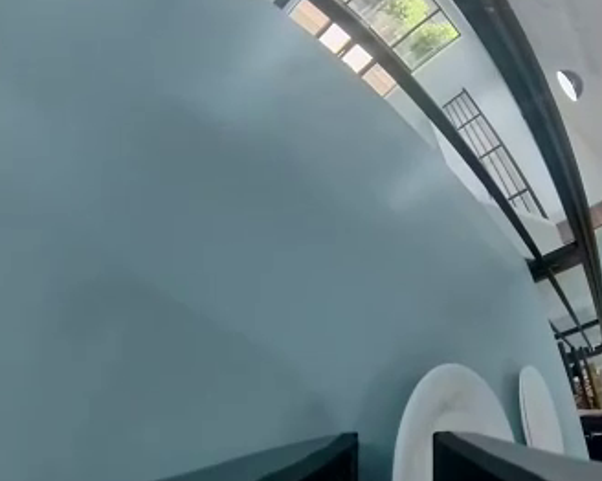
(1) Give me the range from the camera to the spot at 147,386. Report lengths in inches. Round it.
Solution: 3 inches.
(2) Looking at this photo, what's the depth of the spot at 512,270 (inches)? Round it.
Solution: 18 inches.
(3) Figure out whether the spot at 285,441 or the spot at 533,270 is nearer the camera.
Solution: The spot at 285,441.
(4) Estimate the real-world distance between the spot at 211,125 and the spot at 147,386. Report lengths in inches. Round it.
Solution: 5 inches.
